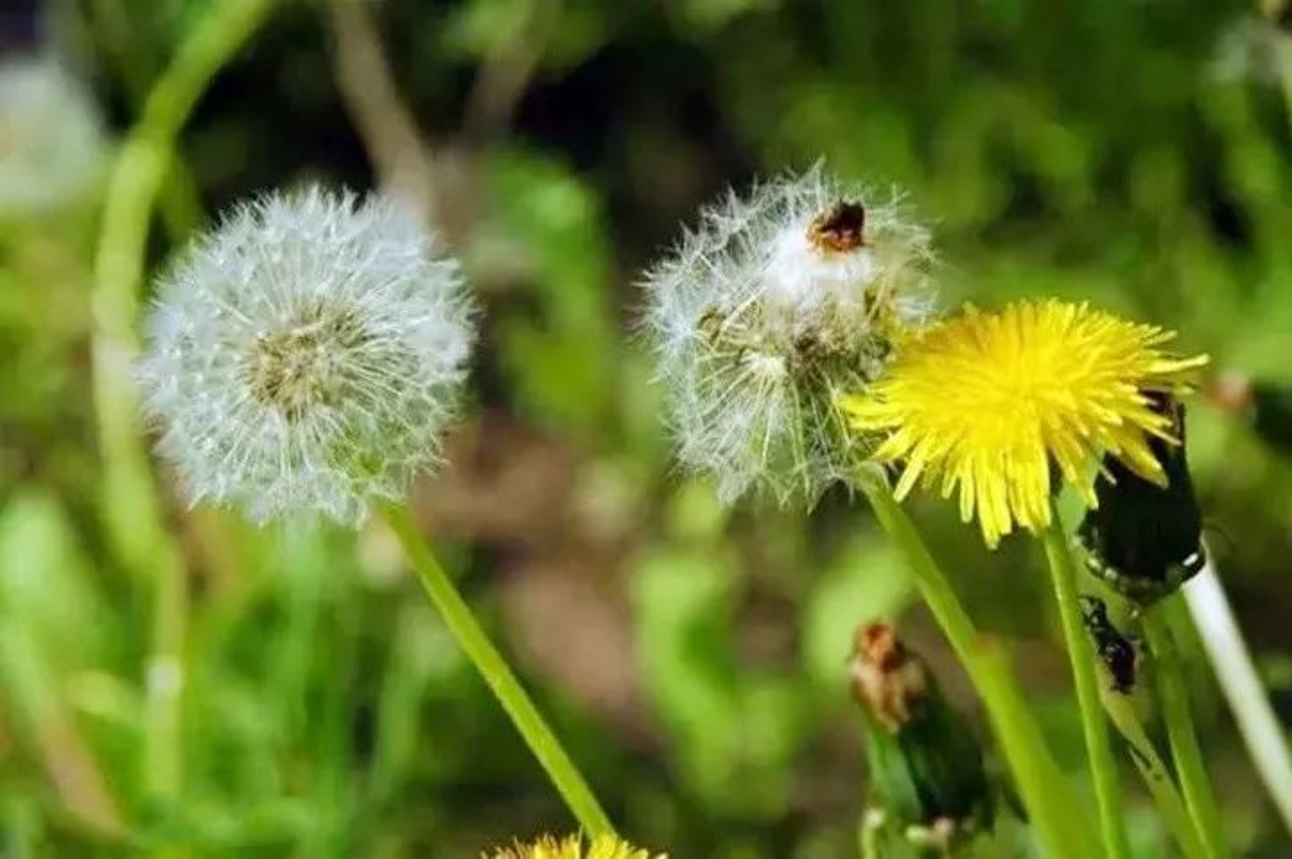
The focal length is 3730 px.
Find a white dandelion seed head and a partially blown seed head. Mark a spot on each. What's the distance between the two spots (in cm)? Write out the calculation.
White dandelion seed head: pixel (307, 357), depth ≈ 43.5 cm
Partially blown seed head: pixel (781, 327), depth ≈ 41.3 cm
Offset in the image plane ≈ 5.5 cm
Depth offset = 43.5 − 41.3 = 2.2 cm
Total distance = √(offset in the image plane² + depth offset²) = √(5.5² + 2.2²) = 5.9 cm
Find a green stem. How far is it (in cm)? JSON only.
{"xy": [499, 675], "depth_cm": 42.1}
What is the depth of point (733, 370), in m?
0.42
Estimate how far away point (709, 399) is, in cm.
42.3
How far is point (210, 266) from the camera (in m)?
0.45
